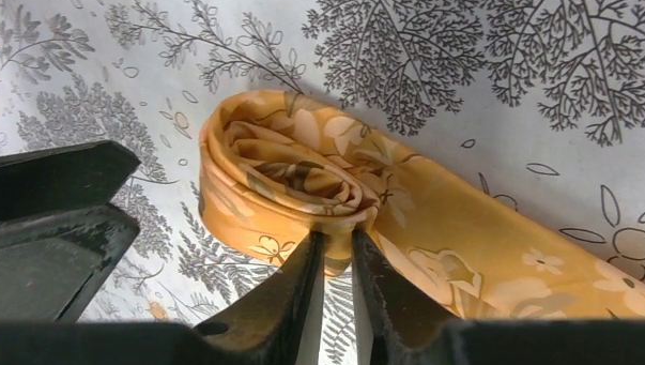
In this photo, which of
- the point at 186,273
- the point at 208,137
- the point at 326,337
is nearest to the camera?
the point at 208,137

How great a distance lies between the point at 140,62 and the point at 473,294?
0.510 feet

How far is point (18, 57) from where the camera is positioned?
25.6 cm

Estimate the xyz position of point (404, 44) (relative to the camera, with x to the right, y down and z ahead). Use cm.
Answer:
(2.2, -3.6, 12.0)

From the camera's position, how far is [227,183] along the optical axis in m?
0.132

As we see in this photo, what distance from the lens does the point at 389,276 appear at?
104mm

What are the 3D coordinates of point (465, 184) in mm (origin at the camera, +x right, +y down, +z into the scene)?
(38, 1, 122)

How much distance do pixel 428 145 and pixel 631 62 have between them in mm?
52

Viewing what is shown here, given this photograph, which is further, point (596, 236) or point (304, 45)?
point (304, 45)

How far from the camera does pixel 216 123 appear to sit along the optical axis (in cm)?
13.7

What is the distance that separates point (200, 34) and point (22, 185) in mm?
78

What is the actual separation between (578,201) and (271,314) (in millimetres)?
80

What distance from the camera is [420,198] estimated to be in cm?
12.7

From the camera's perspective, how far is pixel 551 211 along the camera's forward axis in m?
0.116

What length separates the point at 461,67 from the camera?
0.375 ft

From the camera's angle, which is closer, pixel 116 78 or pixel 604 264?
pixel 604 264

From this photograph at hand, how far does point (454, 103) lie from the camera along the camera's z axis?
0.392 ft

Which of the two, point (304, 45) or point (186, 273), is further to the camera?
point (186, 273)

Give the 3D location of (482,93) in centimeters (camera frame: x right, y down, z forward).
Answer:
(4.0, -2.2, 11.4)

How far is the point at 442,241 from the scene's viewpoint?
0.128 m

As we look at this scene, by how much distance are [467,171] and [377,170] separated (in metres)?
0.025

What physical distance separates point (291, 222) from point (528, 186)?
6.5cm

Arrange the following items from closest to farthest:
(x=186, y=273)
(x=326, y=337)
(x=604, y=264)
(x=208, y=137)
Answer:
(x=604, y=264), (x=208, y=137), (x=326, y=337), (x=186, y=273)
